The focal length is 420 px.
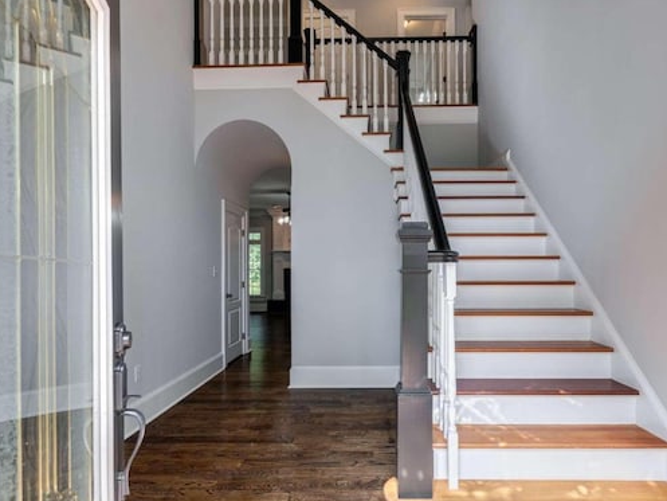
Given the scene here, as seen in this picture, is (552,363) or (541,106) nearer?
(552,363)

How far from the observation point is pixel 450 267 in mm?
1854

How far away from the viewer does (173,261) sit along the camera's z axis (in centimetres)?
368

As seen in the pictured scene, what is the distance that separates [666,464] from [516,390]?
67cm

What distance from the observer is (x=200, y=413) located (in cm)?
340

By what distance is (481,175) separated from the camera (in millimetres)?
4199

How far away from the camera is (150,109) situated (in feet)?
11.0

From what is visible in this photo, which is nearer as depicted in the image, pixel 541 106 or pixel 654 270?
pixel 654 270

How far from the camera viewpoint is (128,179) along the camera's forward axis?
2973 mm

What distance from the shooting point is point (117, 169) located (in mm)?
1186

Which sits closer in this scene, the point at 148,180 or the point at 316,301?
the point at 148,180

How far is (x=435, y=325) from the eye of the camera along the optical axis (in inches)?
85.0

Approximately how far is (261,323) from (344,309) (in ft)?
17.3

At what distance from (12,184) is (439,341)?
5.72ft

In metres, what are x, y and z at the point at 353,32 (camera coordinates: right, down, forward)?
(0.21, -2.17, 4.30)

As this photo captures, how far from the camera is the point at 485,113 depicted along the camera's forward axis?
4.89m

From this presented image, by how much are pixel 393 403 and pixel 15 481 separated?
3052 millimetres

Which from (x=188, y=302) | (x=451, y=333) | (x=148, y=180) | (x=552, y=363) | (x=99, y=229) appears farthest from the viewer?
(x=188, y=302)

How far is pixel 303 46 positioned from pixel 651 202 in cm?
341

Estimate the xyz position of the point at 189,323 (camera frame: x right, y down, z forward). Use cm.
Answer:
(-133, 68, 397)

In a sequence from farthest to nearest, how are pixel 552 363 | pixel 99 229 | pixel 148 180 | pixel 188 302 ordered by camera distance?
pixel 188 302 > pixel 148 180 > pixel 552 363 > pixel 99 229

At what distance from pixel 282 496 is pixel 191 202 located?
280 centimetres

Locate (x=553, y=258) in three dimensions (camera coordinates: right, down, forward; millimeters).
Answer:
(1619, 60, 3062)
